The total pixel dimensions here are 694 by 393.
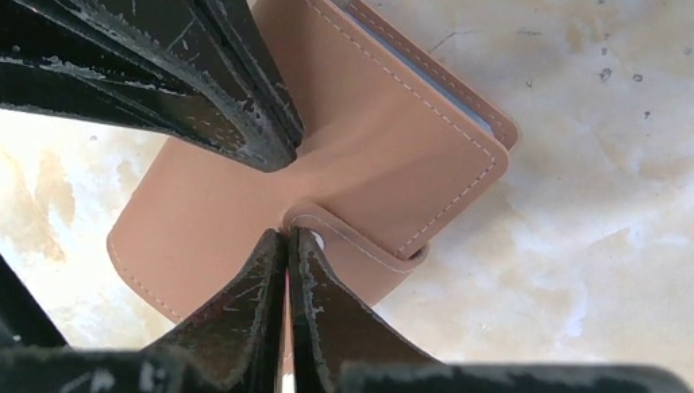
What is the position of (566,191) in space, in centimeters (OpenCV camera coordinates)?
(6.0, -0.2, 16.7)

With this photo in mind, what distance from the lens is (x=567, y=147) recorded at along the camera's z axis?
161 millimetres

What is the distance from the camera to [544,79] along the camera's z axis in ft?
0.505

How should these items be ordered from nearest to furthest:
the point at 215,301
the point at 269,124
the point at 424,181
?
1. the point at 215,301
2. the point at 269,124
3. the point at 424,181

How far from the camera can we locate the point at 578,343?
0.188 m

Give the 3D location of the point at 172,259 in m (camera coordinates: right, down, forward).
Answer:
(-0.052, 0.019, 0.172)

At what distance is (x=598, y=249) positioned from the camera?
0.173 m

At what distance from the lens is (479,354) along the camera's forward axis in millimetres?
196

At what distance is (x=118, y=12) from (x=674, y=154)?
0.466 feet

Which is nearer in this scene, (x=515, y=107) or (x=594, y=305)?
(x=515, y=107)

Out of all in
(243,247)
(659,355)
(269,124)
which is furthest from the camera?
(659,355)

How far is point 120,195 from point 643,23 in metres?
0.163

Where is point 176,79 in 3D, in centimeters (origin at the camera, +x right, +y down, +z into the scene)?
(-3.3, -2.2, 10.8)

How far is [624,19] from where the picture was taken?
14.4cm

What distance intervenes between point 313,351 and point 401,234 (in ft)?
0.252

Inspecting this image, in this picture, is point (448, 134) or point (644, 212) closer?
point (448, 134)

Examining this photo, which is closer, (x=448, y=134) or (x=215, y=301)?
(x=215, y=301)

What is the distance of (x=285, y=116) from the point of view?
12.9 cm

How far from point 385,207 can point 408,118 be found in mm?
24

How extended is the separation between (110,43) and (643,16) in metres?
0.123

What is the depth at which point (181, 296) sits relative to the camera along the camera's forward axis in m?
0.174

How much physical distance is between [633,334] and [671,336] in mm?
10

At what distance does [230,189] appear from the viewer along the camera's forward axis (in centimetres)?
16.0
